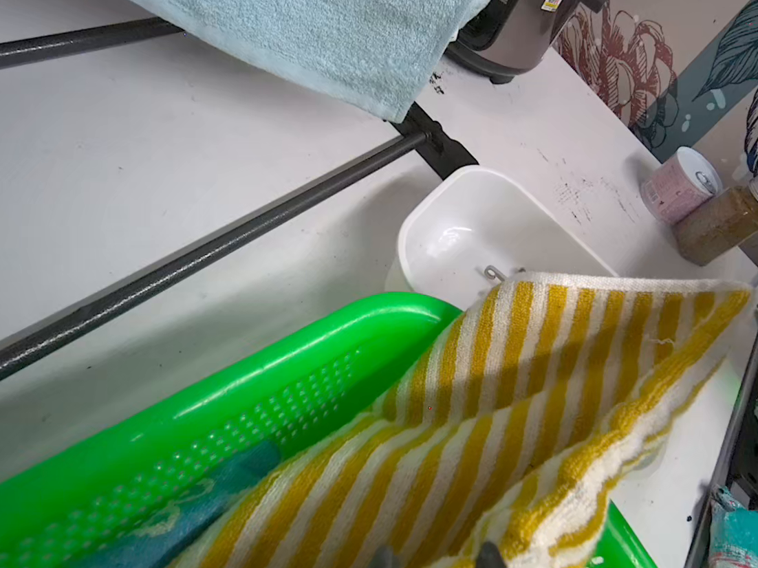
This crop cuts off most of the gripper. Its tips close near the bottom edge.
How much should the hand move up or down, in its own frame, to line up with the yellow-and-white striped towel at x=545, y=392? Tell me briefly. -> Move 1.9 in down.
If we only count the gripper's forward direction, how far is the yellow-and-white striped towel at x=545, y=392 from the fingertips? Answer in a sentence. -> Counting only the direction the gripper points, the yellow-and-white striped towel at x=545, y=392 is ahead of the jaw tips by 4.6 in.
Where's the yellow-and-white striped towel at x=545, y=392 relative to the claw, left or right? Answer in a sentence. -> To center on the yellow-and-white striped towel at x=545, y=392, the arm must translate right.
